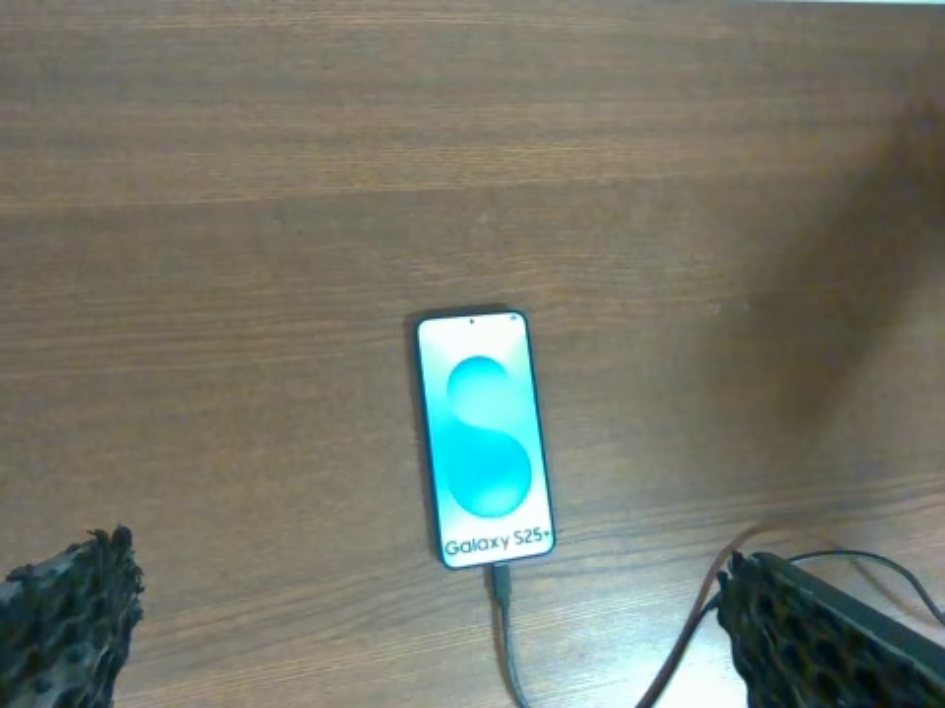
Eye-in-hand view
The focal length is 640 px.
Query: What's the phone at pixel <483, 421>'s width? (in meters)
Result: ~0.073 meters.
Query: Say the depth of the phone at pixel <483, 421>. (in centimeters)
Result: ~40.8 centimeters.
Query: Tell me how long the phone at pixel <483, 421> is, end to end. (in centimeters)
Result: ~15.7 centimeters.
